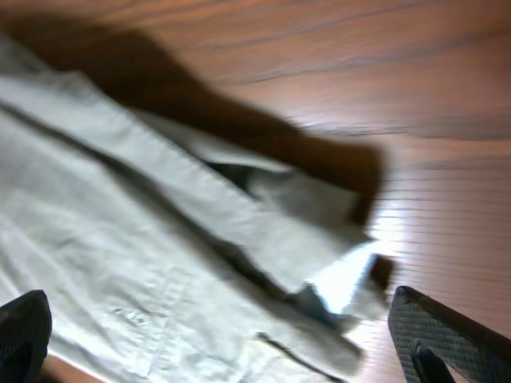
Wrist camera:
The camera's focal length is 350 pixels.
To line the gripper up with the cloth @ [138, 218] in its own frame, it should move 43 mm to the left and 22 mm down.
